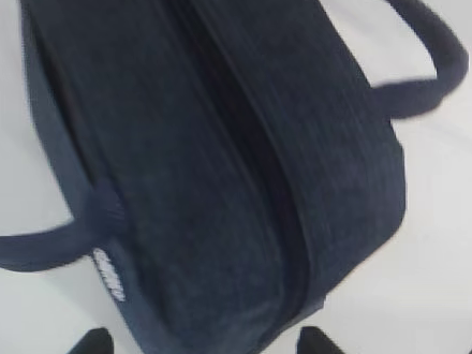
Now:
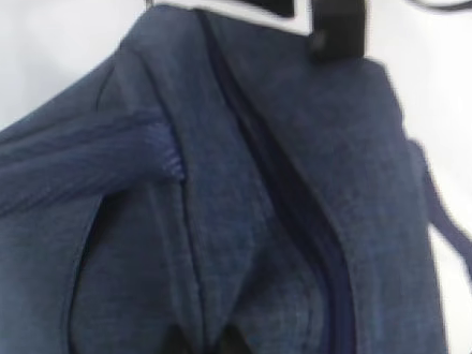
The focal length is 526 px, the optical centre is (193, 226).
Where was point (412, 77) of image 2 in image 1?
out of view
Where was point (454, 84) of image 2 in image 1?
out of view
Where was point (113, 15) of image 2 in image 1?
out of view
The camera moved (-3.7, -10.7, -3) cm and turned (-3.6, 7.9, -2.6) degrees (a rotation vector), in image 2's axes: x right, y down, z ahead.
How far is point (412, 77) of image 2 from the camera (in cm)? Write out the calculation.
In image 1: out of view, so can't triangulate
Depth: about 47.4 cm
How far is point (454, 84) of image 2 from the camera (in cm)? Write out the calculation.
In image 1: out of view, so can't triangulate
Depth: about 48.0 cm
